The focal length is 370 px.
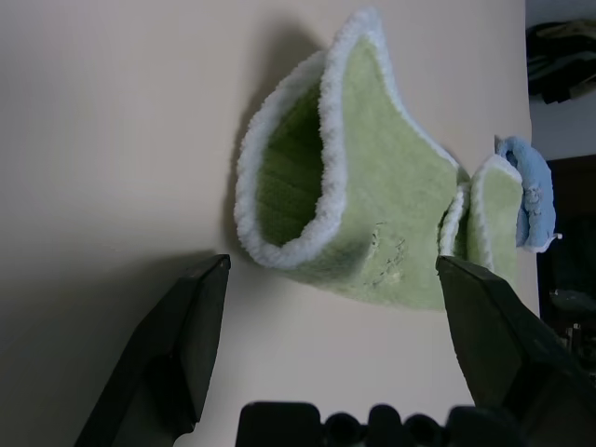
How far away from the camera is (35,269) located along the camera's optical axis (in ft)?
0.339

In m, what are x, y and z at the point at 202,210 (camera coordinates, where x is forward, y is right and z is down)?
(0.148, -0.039, -0.007)

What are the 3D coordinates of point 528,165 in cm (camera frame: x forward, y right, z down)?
(51.6, 32.2, -9.0)

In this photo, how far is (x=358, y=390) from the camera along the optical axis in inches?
9.13

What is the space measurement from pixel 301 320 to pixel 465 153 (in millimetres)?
330

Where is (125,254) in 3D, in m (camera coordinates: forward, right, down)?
(0.123, -0.058, 0.009)

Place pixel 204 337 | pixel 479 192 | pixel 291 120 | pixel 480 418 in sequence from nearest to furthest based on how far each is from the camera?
pixel 480 418
pixel 204 337
pixel 291 120
pixel 479 192

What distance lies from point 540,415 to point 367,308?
169 millimetres

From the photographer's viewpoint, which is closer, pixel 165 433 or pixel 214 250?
pixel 165 433

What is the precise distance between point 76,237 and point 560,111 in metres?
2.525

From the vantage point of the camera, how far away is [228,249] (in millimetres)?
156

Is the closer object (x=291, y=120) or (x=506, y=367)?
(x=506, y=367)

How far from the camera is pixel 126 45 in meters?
0.126

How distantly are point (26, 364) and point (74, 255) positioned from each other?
32mm

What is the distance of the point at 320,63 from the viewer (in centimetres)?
15.0

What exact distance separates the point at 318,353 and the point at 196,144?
126mm

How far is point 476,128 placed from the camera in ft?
1.540

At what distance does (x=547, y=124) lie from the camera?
2.053 metres

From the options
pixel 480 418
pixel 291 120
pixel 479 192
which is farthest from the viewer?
pixel 479 192

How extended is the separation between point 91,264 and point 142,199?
0.028 metres

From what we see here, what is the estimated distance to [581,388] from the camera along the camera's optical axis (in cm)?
6.7

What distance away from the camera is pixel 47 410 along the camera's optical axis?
10.4 centimetres

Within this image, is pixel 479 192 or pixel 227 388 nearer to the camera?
pixel 227 388
